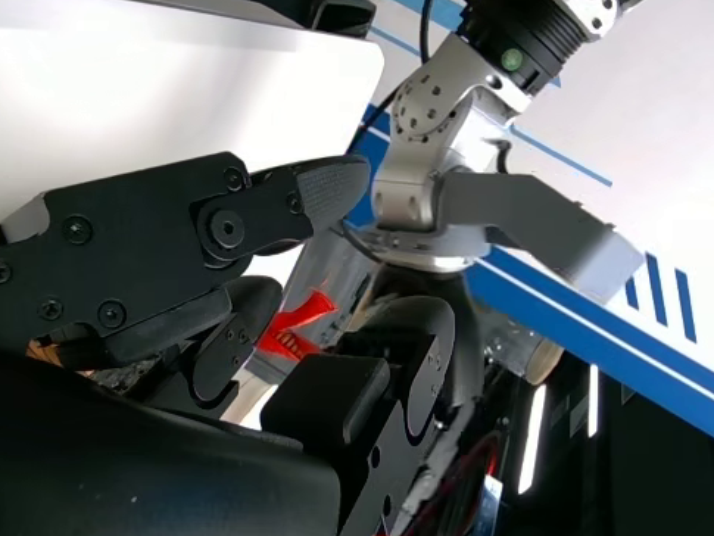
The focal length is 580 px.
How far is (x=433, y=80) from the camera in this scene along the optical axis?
1.099 ft

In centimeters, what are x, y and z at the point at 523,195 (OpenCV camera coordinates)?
(8.0, -3.5, 28.3)

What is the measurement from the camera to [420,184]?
0.324m

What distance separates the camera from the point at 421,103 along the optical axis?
33.6 cm

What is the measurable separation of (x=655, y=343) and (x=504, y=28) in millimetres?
819

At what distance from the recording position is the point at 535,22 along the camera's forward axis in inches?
12.32

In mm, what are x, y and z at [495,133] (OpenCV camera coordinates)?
(79, -77, 336)

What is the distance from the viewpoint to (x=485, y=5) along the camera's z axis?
32.3cm

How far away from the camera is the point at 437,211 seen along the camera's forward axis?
0.324 meters

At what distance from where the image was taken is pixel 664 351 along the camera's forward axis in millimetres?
971

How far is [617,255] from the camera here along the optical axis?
26.0 centimetres

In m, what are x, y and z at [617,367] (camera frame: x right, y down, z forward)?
(0.458, 0.175, 1.018)

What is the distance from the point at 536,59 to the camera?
12.55 inches
